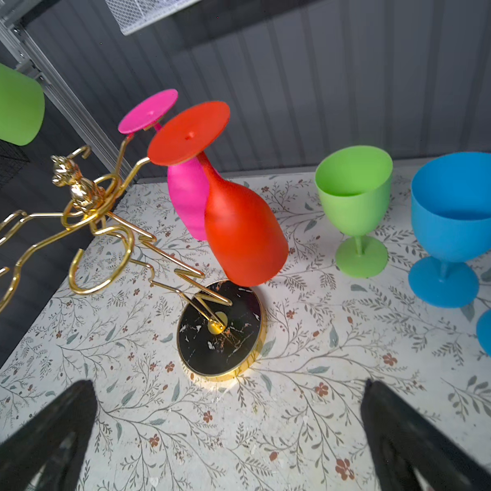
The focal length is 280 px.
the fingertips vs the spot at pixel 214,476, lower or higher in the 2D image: higher
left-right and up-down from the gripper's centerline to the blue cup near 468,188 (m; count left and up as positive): [-0.254, 0.003]
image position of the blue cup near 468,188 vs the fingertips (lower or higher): higher
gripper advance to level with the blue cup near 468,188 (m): 0.214
